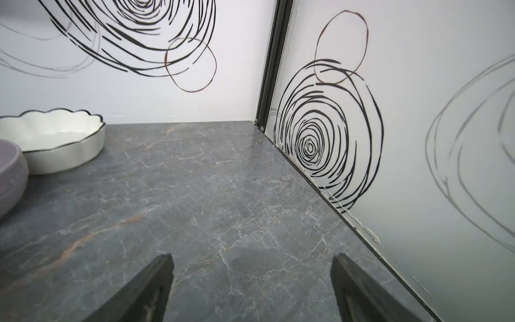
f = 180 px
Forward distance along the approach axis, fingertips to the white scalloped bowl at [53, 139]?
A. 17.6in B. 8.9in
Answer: B
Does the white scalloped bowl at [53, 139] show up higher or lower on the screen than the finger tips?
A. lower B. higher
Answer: B
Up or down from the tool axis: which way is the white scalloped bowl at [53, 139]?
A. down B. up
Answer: A
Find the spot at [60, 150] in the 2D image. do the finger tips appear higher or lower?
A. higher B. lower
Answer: B
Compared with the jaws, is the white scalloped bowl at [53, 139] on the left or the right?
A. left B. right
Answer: A
